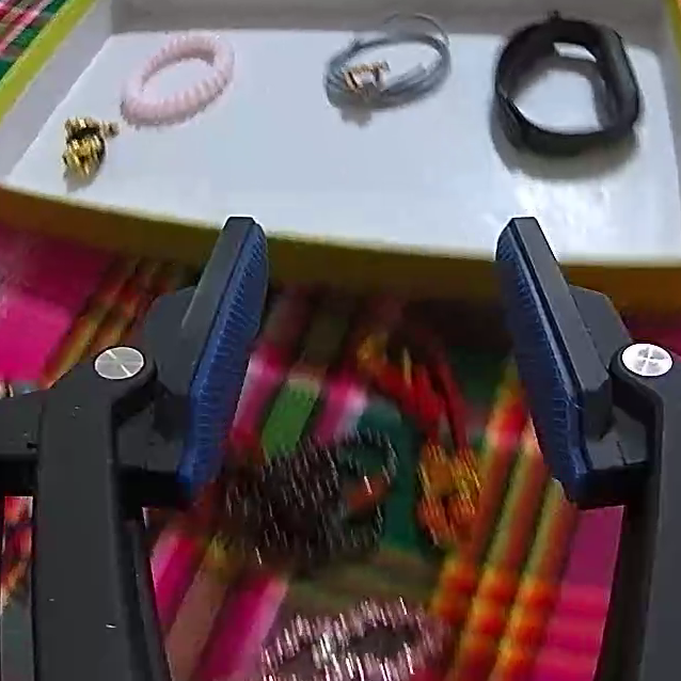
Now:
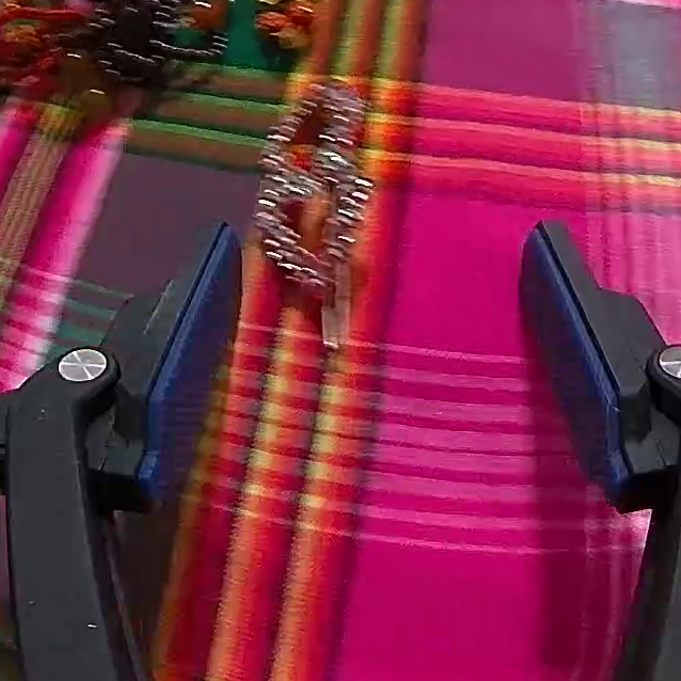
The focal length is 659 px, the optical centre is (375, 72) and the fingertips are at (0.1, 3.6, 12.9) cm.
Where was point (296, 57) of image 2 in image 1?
[449, 545]
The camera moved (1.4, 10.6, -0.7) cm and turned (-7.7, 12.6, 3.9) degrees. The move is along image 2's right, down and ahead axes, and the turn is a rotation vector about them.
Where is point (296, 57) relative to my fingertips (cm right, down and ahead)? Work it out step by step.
Match in image 1: (449, 545)
Lens distortion: too large to triangulate
Depth by eye ≈ 16.2 cm
Right of the camera = (x − centre x) × depth / focal length = (296 − 375) × 16.2 / 659 = -1.9 cm
Down from the camera = (y − centre y) × depth / focal length = (57 − 72) × 16.2 / 659 = -0.4 cm
From the fingertips = (right, down, depth) − fingertips = (-1.9, -0.4, 16.2) − (0.1, 3.6, 12.9) = (-2.0, -4.0, 3.3) cm
Between the fingers? no
